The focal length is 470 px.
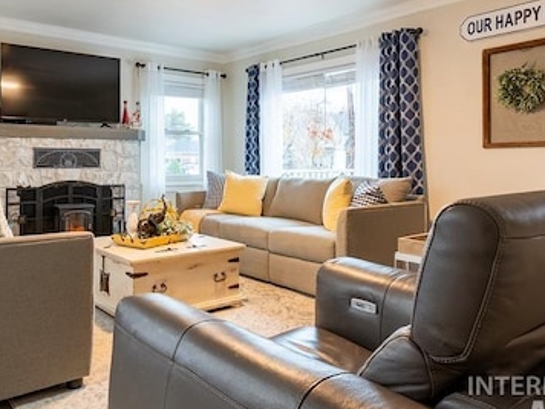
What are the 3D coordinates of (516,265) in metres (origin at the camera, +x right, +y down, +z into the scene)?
(0.35, 0.09, 0.78)

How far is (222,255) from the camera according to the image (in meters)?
3.29

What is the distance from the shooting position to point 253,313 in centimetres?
327

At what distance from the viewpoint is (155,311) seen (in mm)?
1158

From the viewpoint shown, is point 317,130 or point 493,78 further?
point 317,130

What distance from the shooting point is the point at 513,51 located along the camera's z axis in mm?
3847

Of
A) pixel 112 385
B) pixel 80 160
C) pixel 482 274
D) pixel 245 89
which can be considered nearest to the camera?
pixel 482 274

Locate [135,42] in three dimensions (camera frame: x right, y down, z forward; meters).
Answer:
(-1.61, -1.91, 5.26)

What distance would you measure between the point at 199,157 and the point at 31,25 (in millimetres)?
2569

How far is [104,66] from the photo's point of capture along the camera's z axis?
4.96 meters

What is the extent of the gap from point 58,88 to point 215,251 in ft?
9.12

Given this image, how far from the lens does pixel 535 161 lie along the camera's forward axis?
152 inches

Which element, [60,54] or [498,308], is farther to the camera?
[60,54]

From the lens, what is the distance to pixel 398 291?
5.25ft

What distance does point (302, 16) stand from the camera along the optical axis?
4629 millimetres

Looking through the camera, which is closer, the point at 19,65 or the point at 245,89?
the point at 19,65

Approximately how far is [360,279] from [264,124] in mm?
4175

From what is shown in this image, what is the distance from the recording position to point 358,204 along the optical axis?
3868 millimetres

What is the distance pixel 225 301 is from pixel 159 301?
2155 millimetres

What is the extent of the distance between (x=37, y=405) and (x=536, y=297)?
1.94 metres

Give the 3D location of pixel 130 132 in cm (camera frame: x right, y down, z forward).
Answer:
(-162, -82, 519)

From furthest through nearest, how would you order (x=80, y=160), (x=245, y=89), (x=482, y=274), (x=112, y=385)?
(x=245, y=89) → (x=80, y=160) → (x=112, y=385) → (x=482, y=274)

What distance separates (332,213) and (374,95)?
4.61 feet
